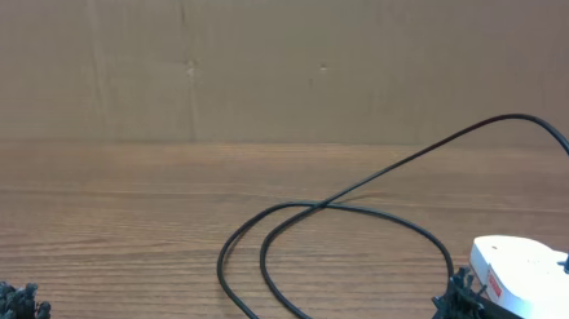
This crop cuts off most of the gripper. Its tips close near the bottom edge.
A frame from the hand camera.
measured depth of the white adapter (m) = 0.258
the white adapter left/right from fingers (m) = right: 0.201
